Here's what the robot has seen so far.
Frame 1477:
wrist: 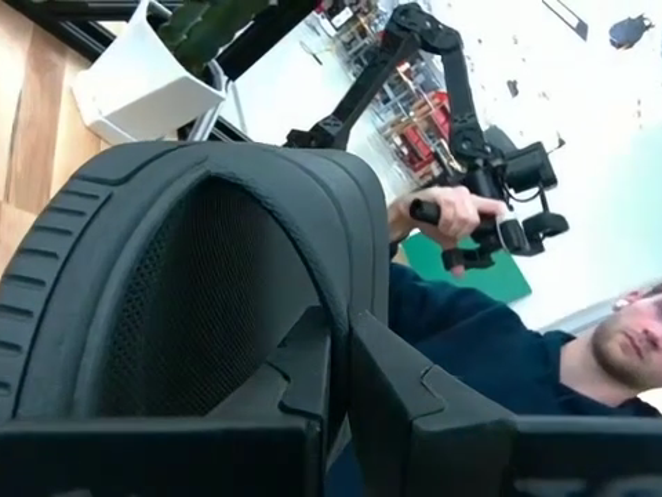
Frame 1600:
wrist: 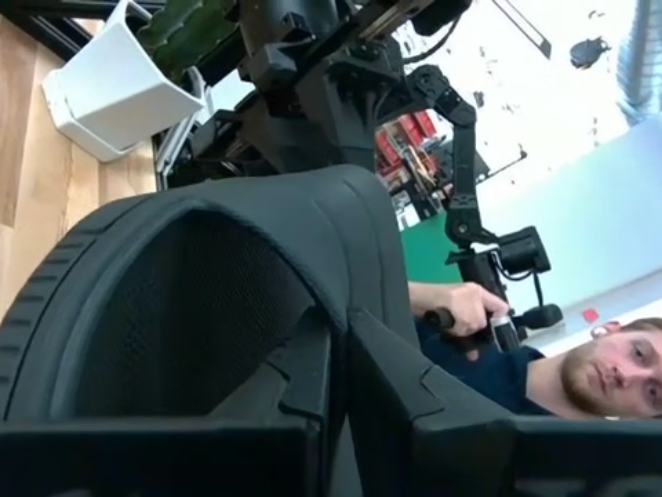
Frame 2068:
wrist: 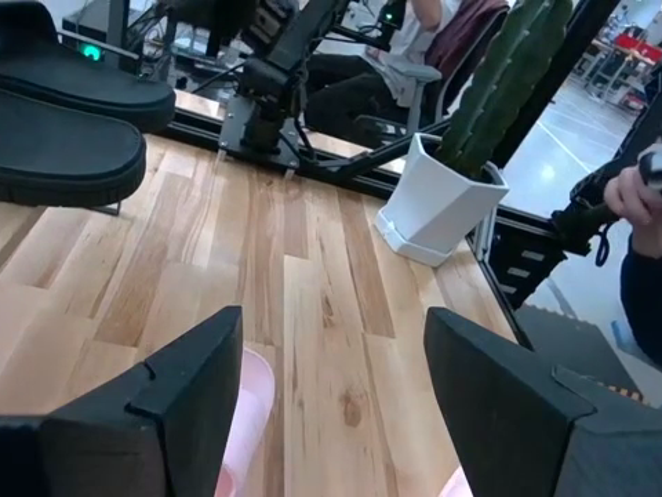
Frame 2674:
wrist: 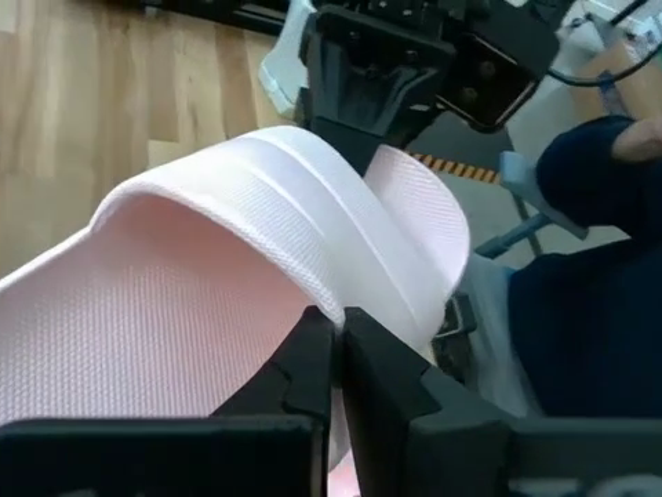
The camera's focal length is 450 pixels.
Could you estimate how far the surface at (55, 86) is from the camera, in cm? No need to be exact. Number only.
45
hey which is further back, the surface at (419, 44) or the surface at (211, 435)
surface at (419, 44)
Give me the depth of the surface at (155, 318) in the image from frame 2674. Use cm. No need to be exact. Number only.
14
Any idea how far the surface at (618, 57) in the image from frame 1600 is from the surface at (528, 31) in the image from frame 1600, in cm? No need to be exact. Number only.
75
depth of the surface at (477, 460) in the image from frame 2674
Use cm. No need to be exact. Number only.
4
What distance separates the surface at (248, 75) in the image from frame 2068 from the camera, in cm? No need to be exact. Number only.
63
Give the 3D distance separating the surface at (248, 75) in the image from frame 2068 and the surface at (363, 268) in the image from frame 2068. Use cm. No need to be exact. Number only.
32
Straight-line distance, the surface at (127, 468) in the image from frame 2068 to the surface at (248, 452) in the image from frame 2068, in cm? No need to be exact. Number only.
26
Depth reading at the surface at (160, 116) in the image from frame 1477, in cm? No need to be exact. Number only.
54
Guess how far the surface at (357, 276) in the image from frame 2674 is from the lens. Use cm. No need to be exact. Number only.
13
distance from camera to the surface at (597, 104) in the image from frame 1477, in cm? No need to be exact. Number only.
388
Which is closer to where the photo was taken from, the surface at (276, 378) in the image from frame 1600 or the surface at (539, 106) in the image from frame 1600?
surface at (276, 378) in the image from frame 1600
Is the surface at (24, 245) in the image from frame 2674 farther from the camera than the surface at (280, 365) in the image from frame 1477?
yes
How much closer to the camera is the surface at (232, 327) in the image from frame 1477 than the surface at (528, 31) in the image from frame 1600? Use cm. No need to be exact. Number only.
392
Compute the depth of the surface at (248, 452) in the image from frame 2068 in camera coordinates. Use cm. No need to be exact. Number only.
28
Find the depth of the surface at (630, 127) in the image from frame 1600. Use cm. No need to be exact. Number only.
386
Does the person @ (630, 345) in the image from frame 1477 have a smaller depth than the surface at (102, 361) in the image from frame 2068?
no
